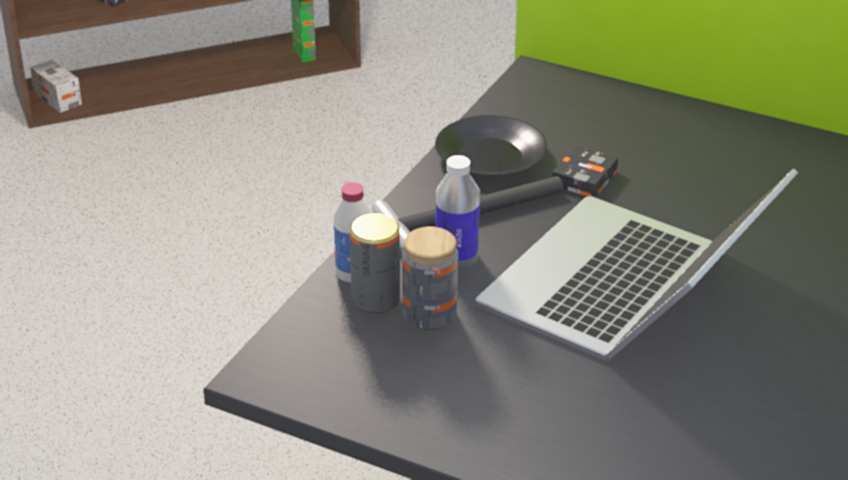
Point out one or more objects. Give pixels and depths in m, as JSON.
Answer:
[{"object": "bottle", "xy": [459, 209], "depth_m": 2.159}, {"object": "can", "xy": [375, 263], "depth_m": 2.084}]

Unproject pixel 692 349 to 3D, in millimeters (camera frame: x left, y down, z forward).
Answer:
(-349, 142, 2078)

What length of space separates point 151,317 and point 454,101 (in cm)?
111.8

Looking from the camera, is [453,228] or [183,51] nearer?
[453,228]

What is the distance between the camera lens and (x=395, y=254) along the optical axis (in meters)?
2.093

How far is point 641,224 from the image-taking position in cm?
228.7

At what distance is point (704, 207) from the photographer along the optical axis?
2.344 meters

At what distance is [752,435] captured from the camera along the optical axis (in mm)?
1945

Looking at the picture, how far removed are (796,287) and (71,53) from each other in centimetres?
267.2

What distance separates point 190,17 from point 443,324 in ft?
8.585

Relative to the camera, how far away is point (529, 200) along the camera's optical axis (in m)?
2.346

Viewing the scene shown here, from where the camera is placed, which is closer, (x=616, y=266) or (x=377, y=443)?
(x=377, y=443)

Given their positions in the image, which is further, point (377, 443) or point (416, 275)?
point (416, 275)

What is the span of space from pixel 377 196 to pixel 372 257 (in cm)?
171.2

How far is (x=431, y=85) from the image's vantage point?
421.0cm

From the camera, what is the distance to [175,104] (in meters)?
4.128

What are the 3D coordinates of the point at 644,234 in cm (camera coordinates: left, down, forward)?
(-31.2, -0.8, 226.5)

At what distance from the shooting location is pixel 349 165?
12.777 ft
